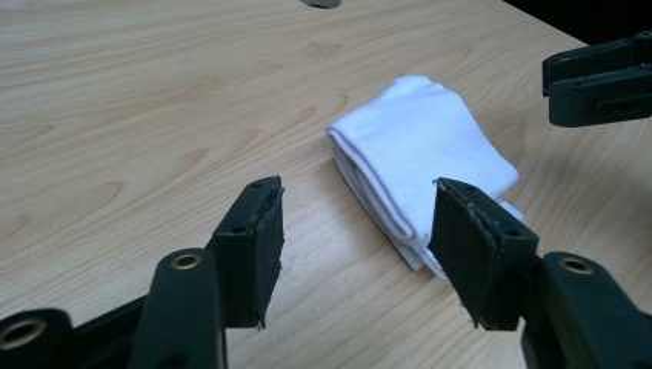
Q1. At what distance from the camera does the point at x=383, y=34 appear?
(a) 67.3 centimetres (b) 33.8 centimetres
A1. (b) 33.8 centimetres

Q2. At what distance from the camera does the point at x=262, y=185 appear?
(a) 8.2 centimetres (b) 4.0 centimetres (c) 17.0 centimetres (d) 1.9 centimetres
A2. (a) 8.2 centimetres

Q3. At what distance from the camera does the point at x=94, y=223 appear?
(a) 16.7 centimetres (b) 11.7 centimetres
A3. (a) 16.7 centimetres

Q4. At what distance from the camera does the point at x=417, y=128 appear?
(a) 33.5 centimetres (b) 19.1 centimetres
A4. (b) 19.1 centimetres

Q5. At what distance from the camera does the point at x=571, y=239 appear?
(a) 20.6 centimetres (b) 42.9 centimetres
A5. (a) 20.6 centimetres

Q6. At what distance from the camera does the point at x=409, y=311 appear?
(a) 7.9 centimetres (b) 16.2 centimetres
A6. (b) 16.2 centimetres

